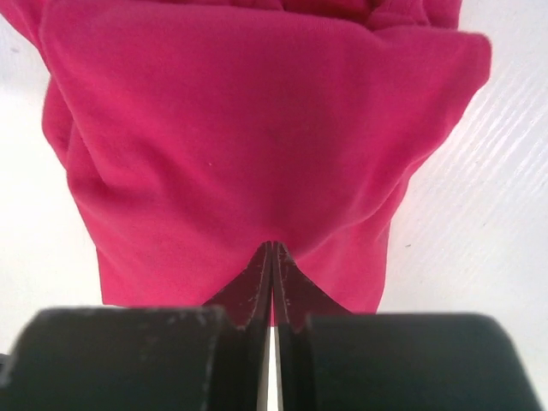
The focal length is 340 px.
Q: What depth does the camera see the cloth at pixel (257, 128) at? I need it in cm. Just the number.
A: 14
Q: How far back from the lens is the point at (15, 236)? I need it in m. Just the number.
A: 0.24
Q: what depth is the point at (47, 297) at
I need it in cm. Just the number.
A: 28
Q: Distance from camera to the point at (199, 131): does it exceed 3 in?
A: Yes.
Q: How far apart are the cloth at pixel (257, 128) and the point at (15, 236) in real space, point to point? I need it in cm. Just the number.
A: 22
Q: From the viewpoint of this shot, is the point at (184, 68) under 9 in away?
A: Yes.
